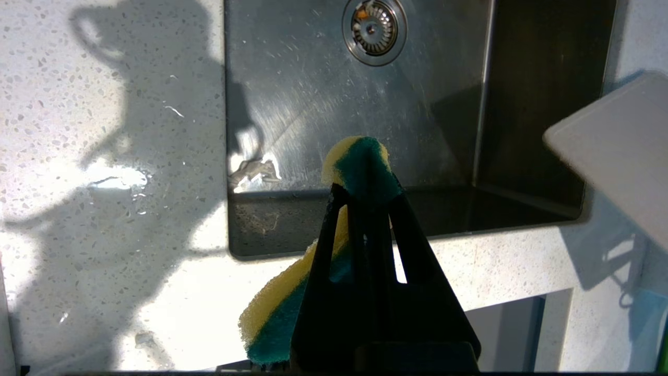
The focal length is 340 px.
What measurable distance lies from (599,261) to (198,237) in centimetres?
53.5

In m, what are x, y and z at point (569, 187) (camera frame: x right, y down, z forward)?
(0.331, -0.010, 0.472)

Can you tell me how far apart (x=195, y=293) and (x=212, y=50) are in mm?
205

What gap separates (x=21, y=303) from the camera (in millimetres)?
251

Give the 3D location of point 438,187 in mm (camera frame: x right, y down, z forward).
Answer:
(189, -11, 612)

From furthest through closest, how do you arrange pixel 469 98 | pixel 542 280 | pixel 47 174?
pixel 469 98 > pixel 542 280 > pixel 47 174

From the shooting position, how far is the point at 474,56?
24.09 inches

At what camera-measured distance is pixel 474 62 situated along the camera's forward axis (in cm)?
61.4

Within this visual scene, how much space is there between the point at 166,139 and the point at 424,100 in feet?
1.476

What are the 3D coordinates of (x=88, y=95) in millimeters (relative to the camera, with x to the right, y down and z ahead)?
(-180, -72, 245)

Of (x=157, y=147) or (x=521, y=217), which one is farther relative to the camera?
(x=521, y=217)

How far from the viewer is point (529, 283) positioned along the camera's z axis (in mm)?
434

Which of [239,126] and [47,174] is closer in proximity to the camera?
[47,174]

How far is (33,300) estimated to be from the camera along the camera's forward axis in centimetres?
25.3

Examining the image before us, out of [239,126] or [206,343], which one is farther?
[239,126]

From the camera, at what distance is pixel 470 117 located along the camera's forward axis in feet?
2.037

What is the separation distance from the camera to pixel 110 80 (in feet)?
0.813

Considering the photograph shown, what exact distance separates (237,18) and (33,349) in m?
0.445

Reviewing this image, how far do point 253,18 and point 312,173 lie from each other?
244mm

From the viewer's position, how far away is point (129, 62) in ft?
0.821

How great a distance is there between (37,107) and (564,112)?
23.33 inches

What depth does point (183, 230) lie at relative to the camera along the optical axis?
0.924 ft

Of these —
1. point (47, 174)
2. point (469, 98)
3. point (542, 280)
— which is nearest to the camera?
point (47, 174)
